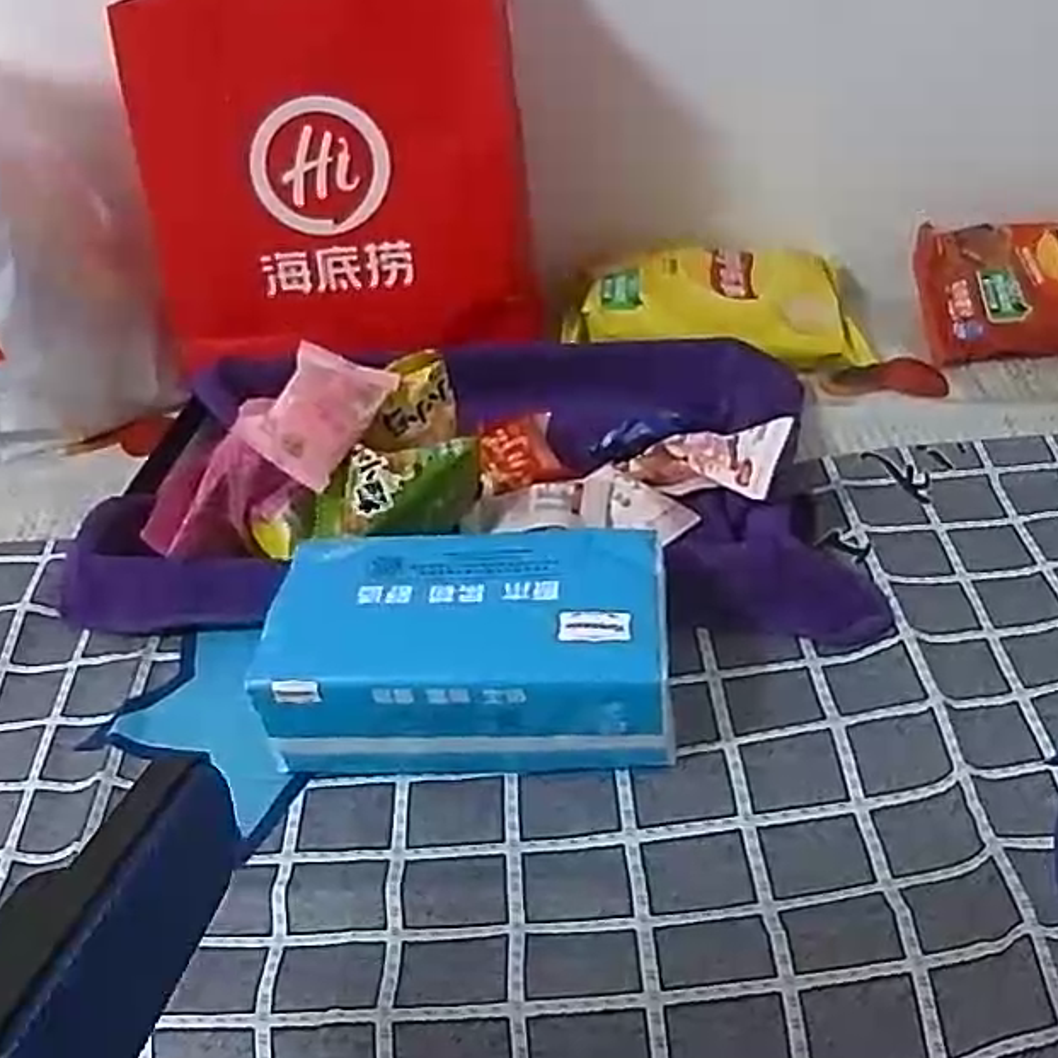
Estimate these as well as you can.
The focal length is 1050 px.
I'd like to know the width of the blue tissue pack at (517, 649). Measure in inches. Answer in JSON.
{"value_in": 3.7}
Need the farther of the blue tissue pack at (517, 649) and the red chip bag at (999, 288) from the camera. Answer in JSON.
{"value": "red chip bag"}
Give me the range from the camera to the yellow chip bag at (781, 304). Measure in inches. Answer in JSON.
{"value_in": 25.6}
